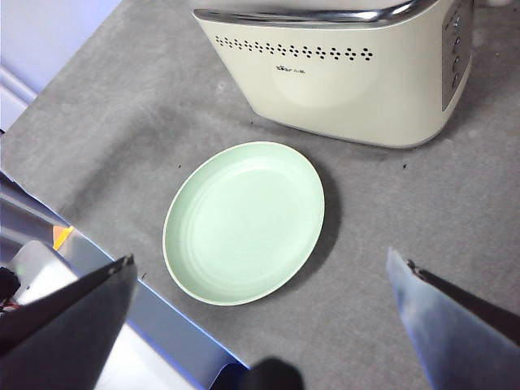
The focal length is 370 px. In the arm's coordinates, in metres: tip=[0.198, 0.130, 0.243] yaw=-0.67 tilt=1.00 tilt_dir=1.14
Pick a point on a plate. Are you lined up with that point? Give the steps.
Plate: at (244, 221)
Spot straight below the gripper: (354, 366)
Offset right in the picture ≈ -0.105 m
Offset up in the picture ≈ 0.154 m
Picture right, in the arm's axes = (cos(yaw), sin(yaw)) = (cos(-0.67), sin(-0.67)) = (0.784, -0.621)
Picture up, in the arm's axes = (-sin(yaw), cos(yaw)) = (0.621, 0.784)
Move = offset right * picture right + offset up * picture up = -0.105 * (0.784, -0.621) + 0.154 * (0.621, 0.784) = (0.013, 0.186) m
Goal = tip + move = (0.198, 0.130) + (0.013, 0.186) = (0.211, 0.316) m
Length of the move = sqrt(0.013^2 + 0.186^2) = 0.186 m
Lined up (within 0.02 m)? 0.186 >= 0.02, so no
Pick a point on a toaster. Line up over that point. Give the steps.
Toaster: at (367, 76)
Spot straight below the gripper: (354, 366)
Offset right in the picture ≈ 0.053 m
Offset up in the picture ≈ 0.197 m
Picture right, in the arm's axes = (cos(yaw), sin(yaw)) = (cos(-0.67), sin(-0.67)) = (0.784, -0.621)
Picture up, in the arm's axes = (-sin(yaw), cos(yaw)) = (0.621, 0.784)
Move = offset right * picture right + offset up * picture up = 0.053 * (0.784, -0.621) + 0.197 * (0.621, 0.784) = (0.164, 0.122) m
Goal = tip + move = (0.198, 0.130) + (0.164, 0.122) = (0.362, 0.252) m
Length of the move = sqrt(0.164^2 + 0.122^2) = 0.204 m
Lined up already (within 0.02 m)? 0.204 >= 0.02, so no
